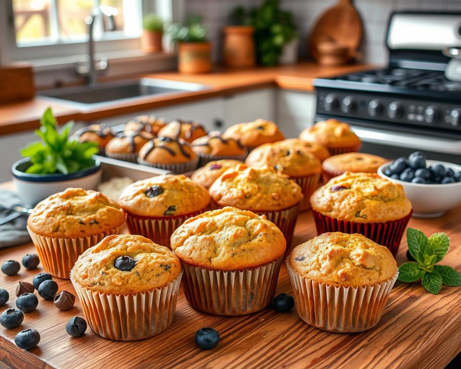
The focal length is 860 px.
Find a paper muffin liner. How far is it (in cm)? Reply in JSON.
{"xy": [129, 311], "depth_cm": 54.8}
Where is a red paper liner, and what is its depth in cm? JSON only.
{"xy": [366, 229], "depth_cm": 64.3}
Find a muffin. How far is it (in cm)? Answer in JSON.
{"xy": [229, 260], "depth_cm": 57.2}
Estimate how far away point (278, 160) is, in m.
0.742
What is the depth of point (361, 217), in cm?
64.0
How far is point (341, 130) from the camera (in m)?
0.831
